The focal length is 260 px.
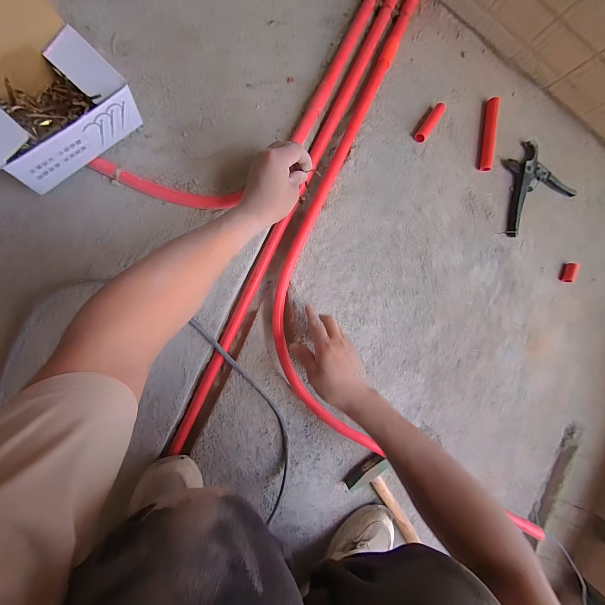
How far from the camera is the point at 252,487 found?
483 mm

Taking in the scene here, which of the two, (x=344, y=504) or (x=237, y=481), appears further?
(x=344, y=504)

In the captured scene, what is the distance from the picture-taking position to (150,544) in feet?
0.445

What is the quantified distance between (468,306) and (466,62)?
0.471 metres

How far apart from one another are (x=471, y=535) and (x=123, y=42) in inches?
31.62

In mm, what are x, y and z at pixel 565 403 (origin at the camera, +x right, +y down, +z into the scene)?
(631, 242, 621)

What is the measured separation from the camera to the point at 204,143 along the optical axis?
423 mm

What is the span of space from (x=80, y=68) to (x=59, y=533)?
0.488m

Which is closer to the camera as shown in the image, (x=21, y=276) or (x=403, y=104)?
(x=21, y=276)

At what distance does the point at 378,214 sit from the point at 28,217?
56.7cm

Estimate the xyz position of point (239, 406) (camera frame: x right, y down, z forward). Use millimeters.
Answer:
(-115, 188, 467)

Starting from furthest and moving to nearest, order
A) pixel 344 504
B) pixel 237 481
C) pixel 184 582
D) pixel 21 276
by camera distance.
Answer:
1. pixel 344 504
2. pixel 237 481
3. pixel 21 276
4. pixel 184 582

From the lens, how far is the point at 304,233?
45.9 cm

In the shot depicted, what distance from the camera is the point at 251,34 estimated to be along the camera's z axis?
0.426m

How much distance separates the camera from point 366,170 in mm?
482

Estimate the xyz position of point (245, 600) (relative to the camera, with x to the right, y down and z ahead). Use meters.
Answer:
(-0.027, 0.143, 0.124)

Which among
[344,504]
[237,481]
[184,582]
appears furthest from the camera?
[344,504]

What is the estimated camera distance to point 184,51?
41.2cm

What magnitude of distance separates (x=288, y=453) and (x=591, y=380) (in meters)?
0.735

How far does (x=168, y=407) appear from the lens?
0.444 metres

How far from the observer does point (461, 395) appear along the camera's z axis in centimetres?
55.8

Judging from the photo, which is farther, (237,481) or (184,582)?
(237,481)

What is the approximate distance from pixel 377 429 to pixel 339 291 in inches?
9.40
